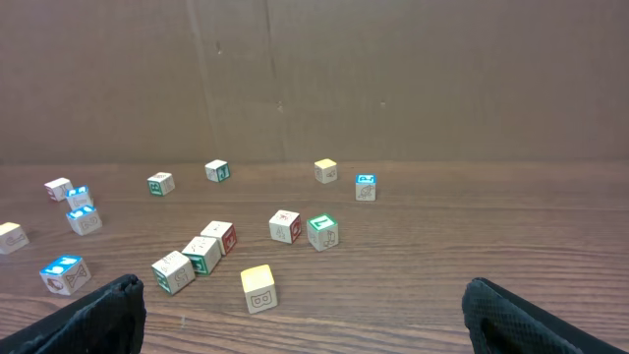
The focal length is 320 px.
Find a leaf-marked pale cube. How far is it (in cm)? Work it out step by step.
Position in the image: (257, 276)
Opposite edges: (255, 268), (264, 309)
Apparent span = √((264 - 255)² + (309 - 268)²) = 42 px
Physical span ≈ 4.1 cm
Depth = focal length · physical span / apparent span = 320 · 4.1 / 42 = 31.2 cm
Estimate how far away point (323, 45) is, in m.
0.545
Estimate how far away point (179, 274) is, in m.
0.346
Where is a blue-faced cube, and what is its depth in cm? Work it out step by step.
Position in the image: (66, 274)
Opposite edges: (56, 260), (76, 290)
Apparent span = √((76 - 56)² + (290 - 260)²) = 36 px
Physical span ≈ 4.0 cm
Depth = focal length · physical span / apparent span = 320 · 4.0 / 36 = 35.6 cm
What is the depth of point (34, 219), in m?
0.515
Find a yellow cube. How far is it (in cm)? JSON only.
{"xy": [326, 173], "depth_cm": 54.6}
